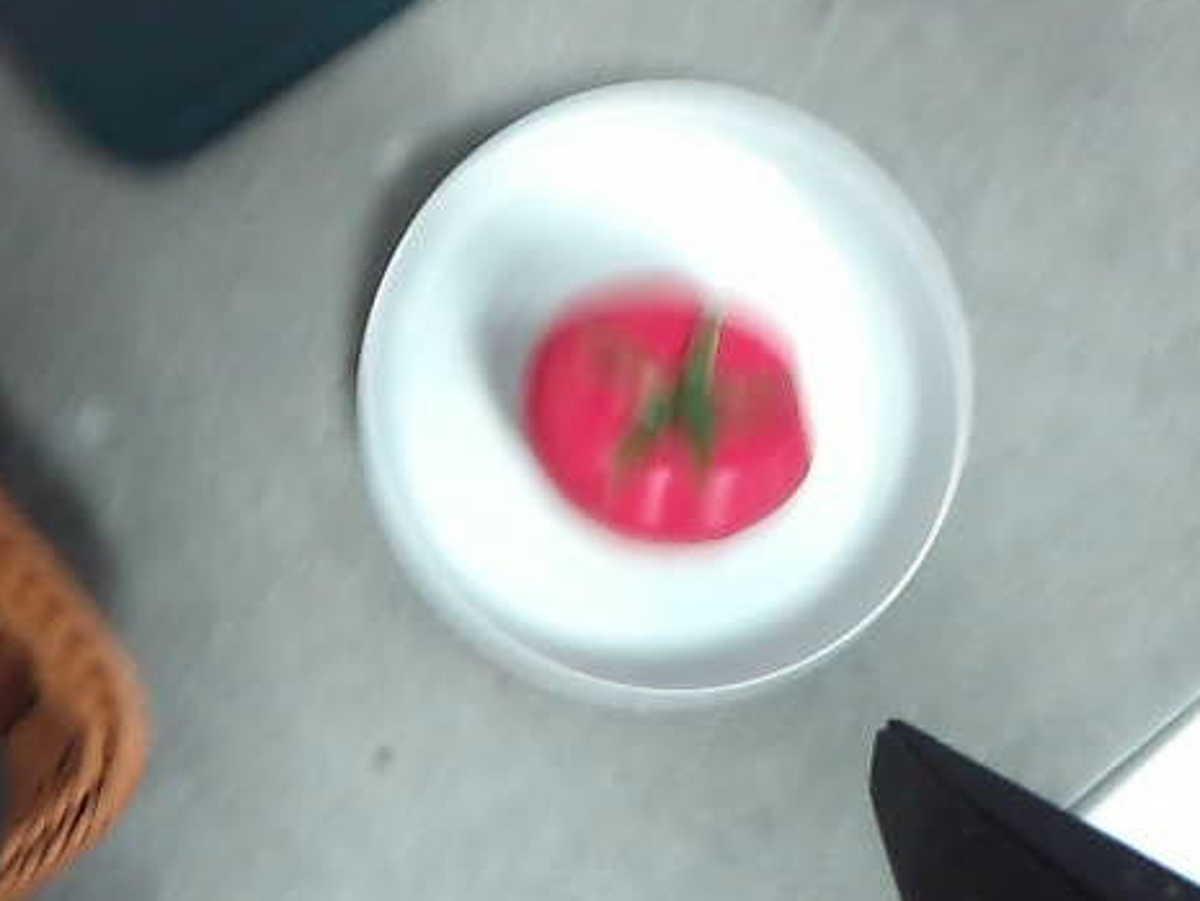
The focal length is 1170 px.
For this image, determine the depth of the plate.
367 mm
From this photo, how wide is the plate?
190 mm
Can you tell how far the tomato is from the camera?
319 mm
